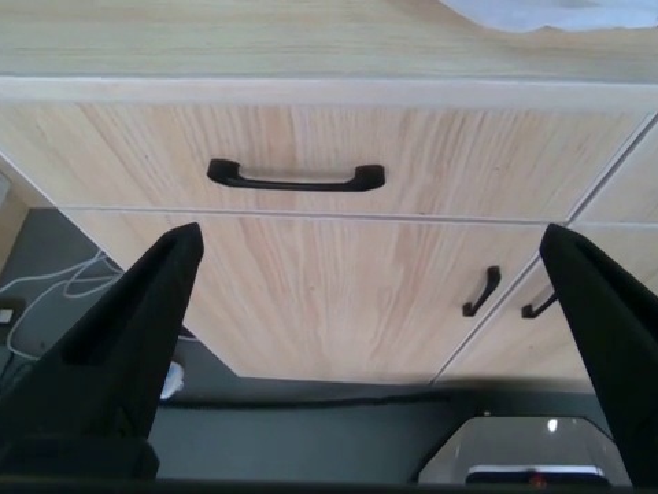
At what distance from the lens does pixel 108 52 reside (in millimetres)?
262

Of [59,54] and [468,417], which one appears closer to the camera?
[59,54]

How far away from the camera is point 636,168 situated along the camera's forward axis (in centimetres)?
30.3

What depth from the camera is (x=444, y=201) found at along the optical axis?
1.150 feet

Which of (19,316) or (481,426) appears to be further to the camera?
(19,316)

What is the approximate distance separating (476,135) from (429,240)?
143mm

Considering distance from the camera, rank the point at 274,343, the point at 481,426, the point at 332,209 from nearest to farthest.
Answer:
the point at 332,209 < the point at 274,343 < the point at 481,426

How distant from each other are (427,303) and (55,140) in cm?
41.1

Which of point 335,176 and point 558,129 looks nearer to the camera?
point 558,129

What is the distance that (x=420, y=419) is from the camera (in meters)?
0.987

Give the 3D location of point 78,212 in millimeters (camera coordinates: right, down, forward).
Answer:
(-210, -29, 390)

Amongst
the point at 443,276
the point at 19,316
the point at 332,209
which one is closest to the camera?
the point at 332,209

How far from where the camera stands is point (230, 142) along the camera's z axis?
0.992 feet

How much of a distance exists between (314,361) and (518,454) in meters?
0.441

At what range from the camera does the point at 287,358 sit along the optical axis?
81.9cm

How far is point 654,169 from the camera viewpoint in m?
0.301

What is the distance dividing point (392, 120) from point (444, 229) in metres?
0.145

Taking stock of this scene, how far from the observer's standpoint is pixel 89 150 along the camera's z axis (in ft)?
1.037

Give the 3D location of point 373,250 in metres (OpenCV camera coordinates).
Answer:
(0.043, 0.003, 0.432)

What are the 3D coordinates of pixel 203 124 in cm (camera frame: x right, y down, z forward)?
(-7.8, -7.7, 28.7)

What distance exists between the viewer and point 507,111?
26.4 centimetres

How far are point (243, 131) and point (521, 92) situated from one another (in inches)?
6.58

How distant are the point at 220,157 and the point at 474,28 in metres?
0.181
